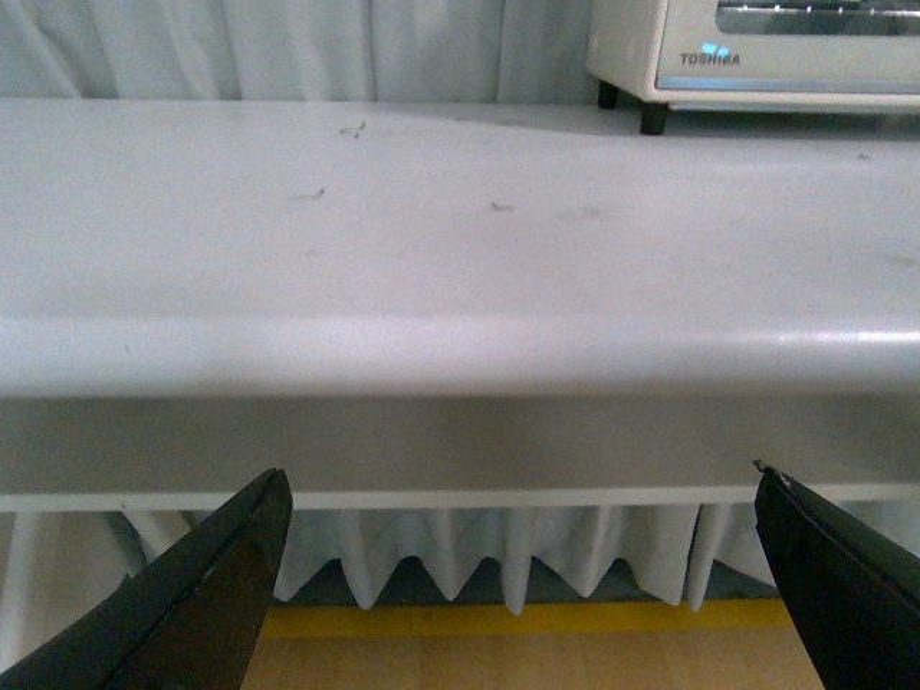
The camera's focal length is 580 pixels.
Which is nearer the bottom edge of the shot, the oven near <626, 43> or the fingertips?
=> the fingertips
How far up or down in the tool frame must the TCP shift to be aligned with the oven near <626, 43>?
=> 5.6 centimetres up
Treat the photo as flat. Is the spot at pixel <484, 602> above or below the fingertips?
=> below
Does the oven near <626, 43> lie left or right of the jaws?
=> right
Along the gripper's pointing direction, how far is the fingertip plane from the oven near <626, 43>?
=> 42.6 centimetres
